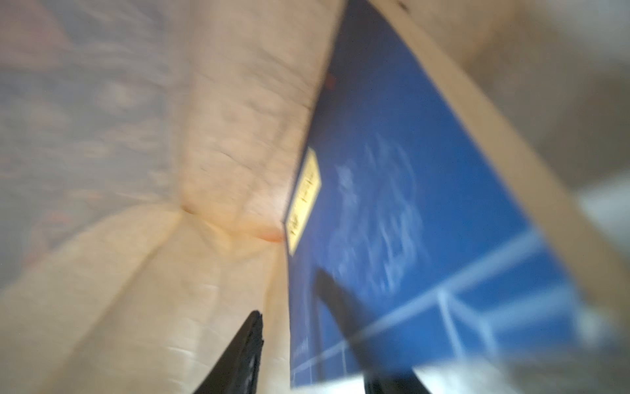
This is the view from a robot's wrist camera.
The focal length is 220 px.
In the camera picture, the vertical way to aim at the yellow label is up.
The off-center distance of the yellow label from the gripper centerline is 2 mm left.
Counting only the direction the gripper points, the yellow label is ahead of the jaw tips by 68 mm.
